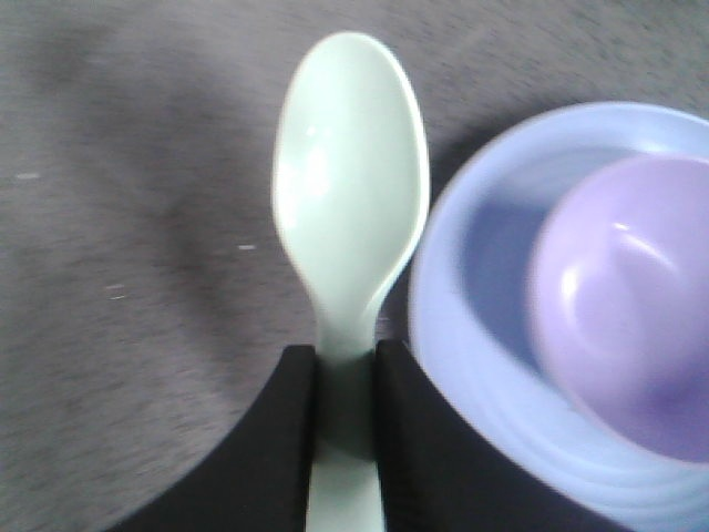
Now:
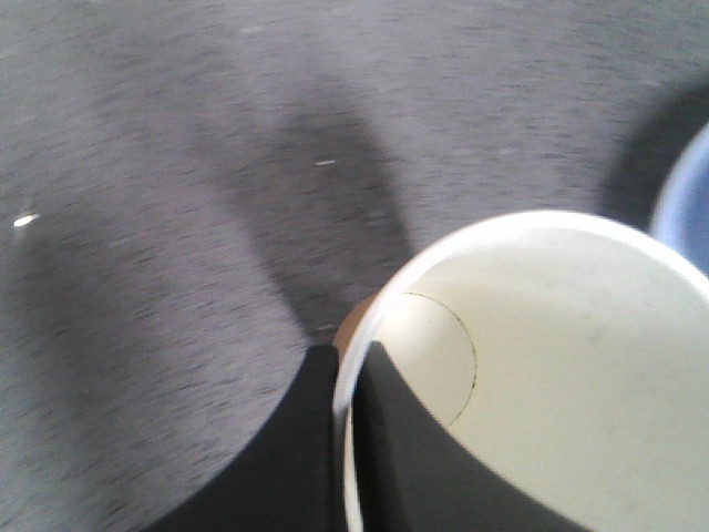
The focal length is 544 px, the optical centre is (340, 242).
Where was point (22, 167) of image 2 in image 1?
out of view
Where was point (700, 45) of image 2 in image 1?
[471, 97]
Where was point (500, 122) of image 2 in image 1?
hidden
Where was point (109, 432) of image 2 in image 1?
out of view
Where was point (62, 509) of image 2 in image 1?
out of view
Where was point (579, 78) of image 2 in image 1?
hidden
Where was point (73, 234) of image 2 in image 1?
out of view
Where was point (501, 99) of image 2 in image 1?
hidden
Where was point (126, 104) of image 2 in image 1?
out of view
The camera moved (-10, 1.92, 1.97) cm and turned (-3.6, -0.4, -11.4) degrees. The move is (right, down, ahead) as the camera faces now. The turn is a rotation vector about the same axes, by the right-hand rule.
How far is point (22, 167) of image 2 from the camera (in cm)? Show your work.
In image 1: out of view, so can't triangulate
Estimated depth ≈ 26.0 cm
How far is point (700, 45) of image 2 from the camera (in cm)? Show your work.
In image 1: (471, 97)
Lens distortion: small
Without the rotation = (471, 97) rotated by (3.6, 0.4, 11.4) degrees = (507, 90)
Disparity in x = 507 - 700 = -193 px
Pixels from centre = 507 - 340 = 167 px
Depth = (focal length · move right - pixels from centre · move ahead) / disparity = (544 · (-10) - 167 · 1.97) / (-193) = (-5440 - 328.99) / (-193) = -5768.99 / (-193) = 29.9 cm
